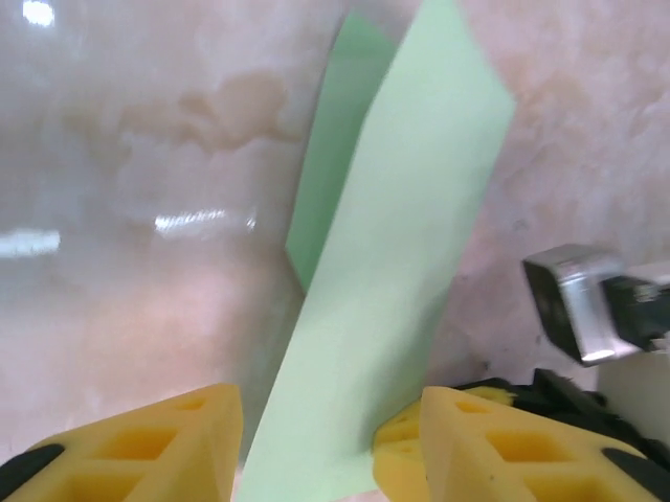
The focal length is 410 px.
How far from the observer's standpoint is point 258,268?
0.522 ft

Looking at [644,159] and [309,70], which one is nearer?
[309,70]

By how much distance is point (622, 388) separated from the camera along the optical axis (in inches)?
6.41

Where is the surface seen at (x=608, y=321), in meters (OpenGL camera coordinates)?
(0.096, -0.023, -0.139)

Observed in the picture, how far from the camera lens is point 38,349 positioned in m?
0.128

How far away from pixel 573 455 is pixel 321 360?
0.108 meters

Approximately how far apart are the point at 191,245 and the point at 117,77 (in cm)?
5.9

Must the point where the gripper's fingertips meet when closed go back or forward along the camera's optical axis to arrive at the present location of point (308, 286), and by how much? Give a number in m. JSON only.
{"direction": "forward", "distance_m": 0.076}

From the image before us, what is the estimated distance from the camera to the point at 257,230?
0.517 ft

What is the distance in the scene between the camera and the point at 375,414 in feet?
0.601

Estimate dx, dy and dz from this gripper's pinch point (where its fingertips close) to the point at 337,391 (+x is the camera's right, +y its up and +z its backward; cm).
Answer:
(0.3, -2.1, -7.3)

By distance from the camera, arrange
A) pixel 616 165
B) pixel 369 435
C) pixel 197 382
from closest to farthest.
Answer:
1. pixel 197 382
2. pixel 369 435
3. pixel 616 165

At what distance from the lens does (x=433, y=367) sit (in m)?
0.206

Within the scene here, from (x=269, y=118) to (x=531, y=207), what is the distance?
0.518 ft

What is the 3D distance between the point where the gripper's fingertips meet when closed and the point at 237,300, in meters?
0.074

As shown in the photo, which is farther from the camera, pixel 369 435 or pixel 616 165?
pixel 616 165

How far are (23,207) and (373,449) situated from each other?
0.157 metres

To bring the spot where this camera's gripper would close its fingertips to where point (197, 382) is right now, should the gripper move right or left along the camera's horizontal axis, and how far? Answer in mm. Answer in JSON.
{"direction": "left", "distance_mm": 49}

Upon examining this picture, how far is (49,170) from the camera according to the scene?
0.125 meters

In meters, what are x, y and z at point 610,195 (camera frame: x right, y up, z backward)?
(0.185, 0.039, -0.267)

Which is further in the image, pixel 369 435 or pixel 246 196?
pixel 369 435

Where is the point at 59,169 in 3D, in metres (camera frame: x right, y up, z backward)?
(-0.083, 0.026, -0.126)

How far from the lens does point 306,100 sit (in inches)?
6.40

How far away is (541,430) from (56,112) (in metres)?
0.151

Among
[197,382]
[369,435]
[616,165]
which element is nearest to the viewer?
[197,382]

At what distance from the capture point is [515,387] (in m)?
0.187

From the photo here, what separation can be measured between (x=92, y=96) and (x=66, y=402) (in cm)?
9.9
